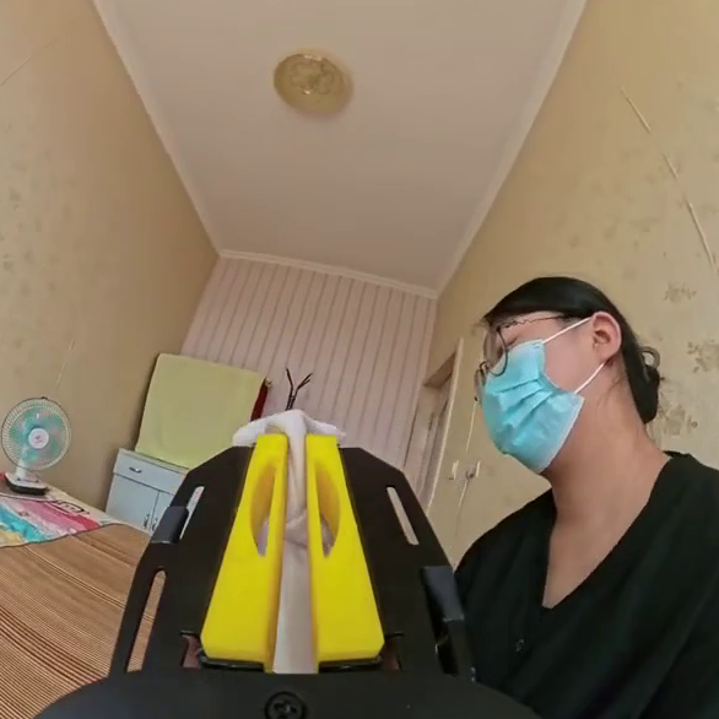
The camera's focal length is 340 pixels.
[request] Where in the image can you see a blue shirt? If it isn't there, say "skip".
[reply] skip
[request] Is a yellow-green cloth in the frame? (yes/no)
[reply] Yes.
[request] At which pixel can you see a small fan, and how far away, in metres? If it isn't there, say "skip".
[reply] <37, 441>, 1.25 m
[request] depth of the spot at <96, 345>
Answer in metres.
[reply] 2.00
[request] Locate the pale cabinet and estimate the distance from the camera (metres). If it isn't there, say "skip".
[reply] <140, 486>, 2.24 m
